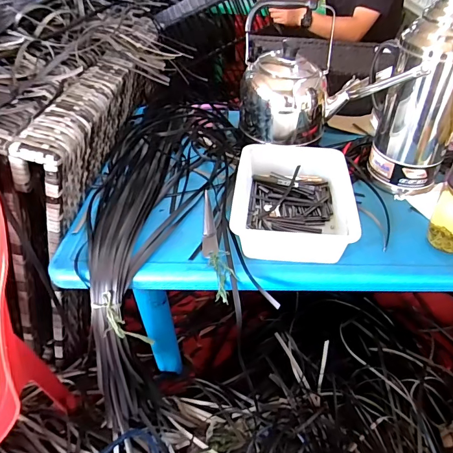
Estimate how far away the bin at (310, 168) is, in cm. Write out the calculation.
Endpoints: (229, 216), (359, 217)
Physical span ≈ 24.5 cm
Span in pixels = sqrt((359 - 229)^2 + (217 - 216)^2) = 130 px
Focal length ≈ 370 px
Distance = focal length * physical span / span in pixels = 370 * 24.5 / 130 = 69.7 cm
